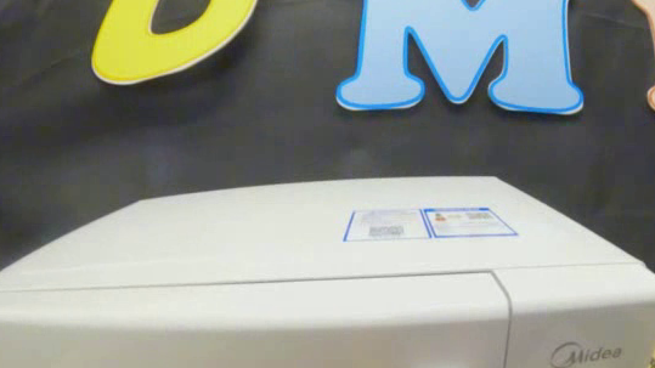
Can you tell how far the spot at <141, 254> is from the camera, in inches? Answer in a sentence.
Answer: I'd estimate 8 in.
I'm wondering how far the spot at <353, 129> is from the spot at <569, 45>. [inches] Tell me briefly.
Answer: ~14 in
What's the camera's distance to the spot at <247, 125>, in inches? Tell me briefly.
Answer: About 21 in from the camera.
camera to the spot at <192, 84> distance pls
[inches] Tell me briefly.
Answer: About 21 in.
